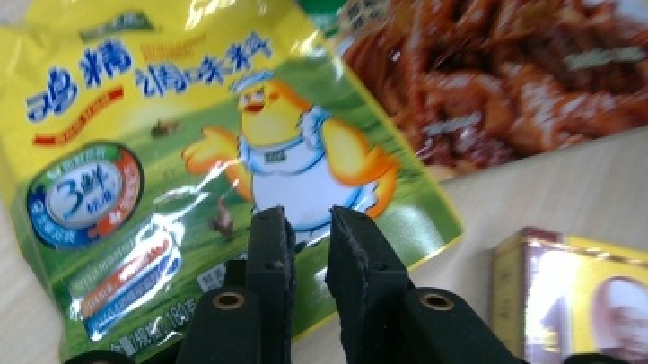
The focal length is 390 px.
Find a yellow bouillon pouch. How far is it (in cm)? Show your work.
Pixel: (167, 117)
Opposite edges: (17, 230), (361, 88)
Span in the image = sqrt((361 - 17)**2 + (230 - 88)**2) = 372 px
True span ~ 14.0 cm
Distance = focal length * true span / span in the image = 390 * 14.0 / 372 = 14.7 cm
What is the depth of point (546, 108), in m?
0.164
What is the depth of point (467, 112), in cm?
16.1
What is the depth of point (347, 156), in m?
0.139
